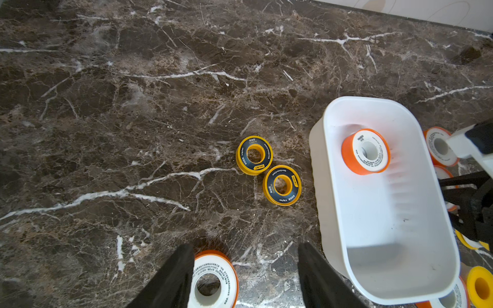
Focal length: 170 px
Q: which way to nudge the arm for the orange sealing tape spool at (x=365, y=151), left or right
A: Right
Q: How far ahead along the tool axis is the plain yellow plastic tape spool at (x=254, y=142) from the TCP in meters?
A: About 0.18 meters
Q: fingers to the white storage box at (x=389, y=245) how far
[meters]
A: About 0.30 meters
